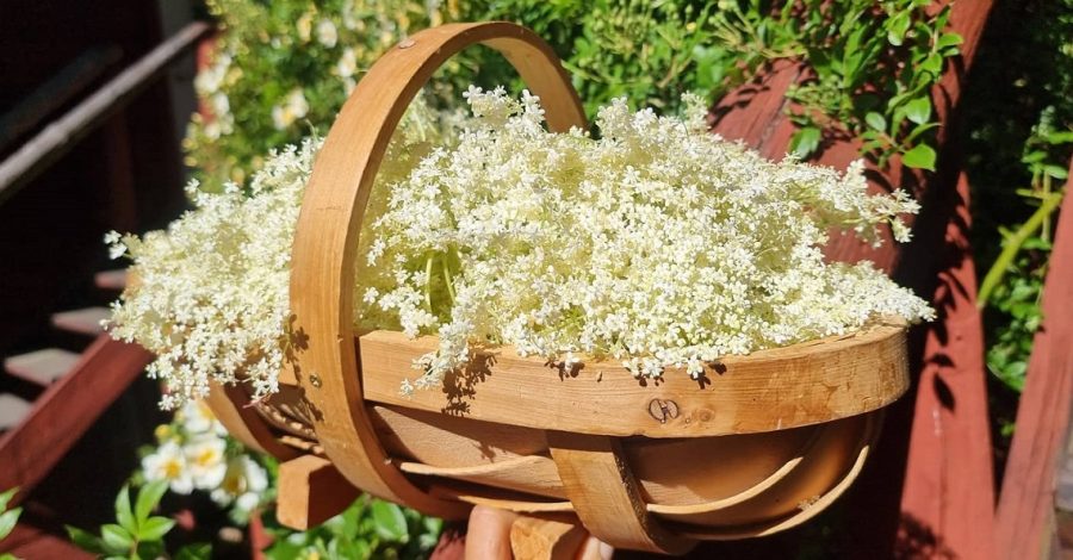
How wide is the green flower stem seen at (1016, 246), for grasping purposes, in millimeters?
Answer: about 10 mm
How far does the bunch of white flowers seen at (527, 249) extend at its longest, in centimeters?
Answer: about 31.5 cm
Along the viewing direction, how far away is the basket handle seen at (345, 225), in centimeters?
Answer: about 41.8 cm
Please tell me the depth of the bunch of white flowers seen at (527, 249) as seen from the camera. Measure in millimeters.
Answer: about 448 mm
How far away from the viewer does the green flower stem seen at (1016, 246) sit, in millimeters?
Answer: about 682 mm
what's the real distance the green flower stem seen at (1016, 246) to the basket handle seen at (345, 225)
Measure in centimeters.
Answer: about 45.7 cm
